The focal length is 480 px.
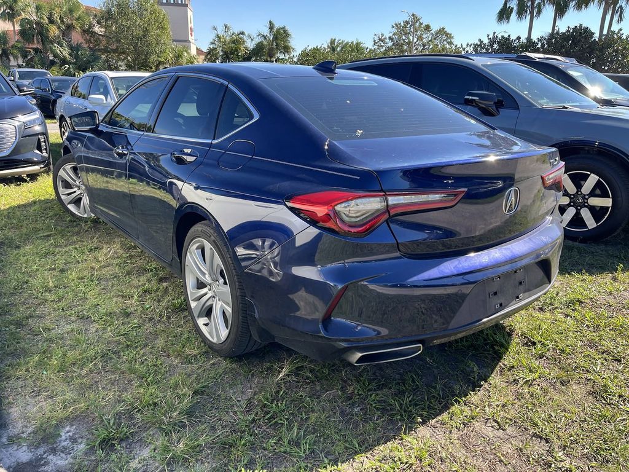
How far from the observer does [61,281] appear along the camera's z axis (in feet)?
11.9

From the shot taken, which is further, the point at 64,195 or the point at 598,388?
the point at 64,195

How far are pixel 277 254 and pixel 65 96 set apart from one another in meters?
9.12

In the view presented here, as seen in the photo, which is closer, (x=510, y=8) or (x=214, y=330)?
(x=214, y=330)

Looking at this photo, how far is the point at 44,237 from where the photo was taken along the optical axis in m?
4.52

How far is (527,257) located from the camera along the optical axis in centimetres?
222

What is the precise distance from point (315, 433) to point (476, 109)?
405 centimetres

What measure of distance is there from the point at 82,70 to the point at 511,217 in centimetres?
3916

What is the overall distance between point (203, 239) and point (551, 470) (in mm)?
1917

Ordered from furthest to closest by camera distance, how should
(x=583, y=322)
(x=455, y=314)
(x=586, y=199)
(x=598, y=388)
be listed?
(x=586, y=199), (x=583, y=322), (x=598, y=388), (x=455, y=314)

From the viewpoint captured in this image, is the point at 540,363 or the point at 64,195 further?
the point at 64,195

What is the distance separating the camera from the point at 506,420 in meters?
2.22

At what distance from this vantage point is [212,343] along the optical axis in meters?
2.68

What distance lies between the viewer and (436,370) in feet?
8.49

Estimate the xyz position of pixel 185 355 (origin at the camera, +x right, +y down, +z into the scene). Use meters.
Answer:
(-0.73, 0.68, 2.73)

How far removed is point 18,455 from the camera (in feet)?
6.68

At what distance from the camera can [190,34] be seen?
225ft

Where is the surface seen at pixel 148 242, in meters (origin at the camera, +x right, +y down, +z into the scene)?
(-1.15, 0.04, 3.34)

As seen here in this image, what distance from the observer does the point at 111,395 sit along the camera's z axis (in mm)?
2391

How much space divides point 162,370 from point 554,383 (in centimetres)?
205

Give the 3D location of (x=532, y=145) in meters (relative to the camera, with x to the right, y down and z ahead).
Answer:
(1.14, -0.48, 2.53)

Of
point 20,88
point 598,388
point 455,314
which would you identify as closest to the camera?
point 455,314

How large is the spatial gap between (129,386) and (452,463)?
1589mm
